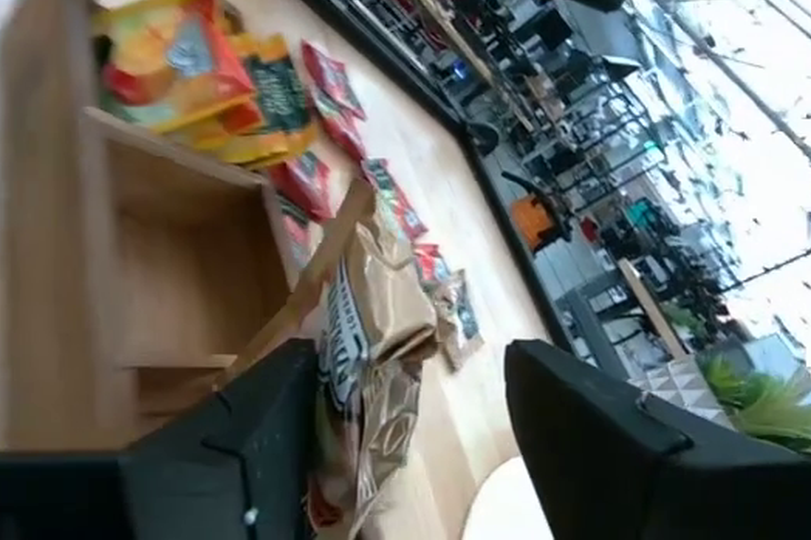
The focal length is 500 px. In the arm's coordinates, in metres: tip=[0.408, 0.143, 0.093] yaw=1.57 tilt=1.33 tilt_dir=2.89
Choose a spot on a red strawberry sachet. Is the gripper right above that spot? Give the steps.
Red strawberry sachet: at (327, 70)
Going straight down, the gripper lands at: (162, 493)
Error right in the picture ≈ 0.022 m
Error up in the picture ≈ 0.378 m
Picture right, in the arm's axes = (cos(yaw), sin(yaw)) = (cos(1.57), sin(1.57)) = (0.001, 1.000)
Picture up, in the arm's axes = (-sin(yaw), cos(yaw)) = (-1.000, 0.001)
Move = error right × picture right + error up × picture up = 0.022 × (0.001, 1.000) + 0.378 × (-1.000, 0.001) = (-0.378, 0.022) m
Target = tip + move = (0.408, 0.143) + (-0.378, 0.022) = (0.030, 0.165) m
Distance to move = √((-0.378)² + 0.022²) = 0.379 m
Lined up (within 0.02 m)? 0.379 ≥ 0.02, so no
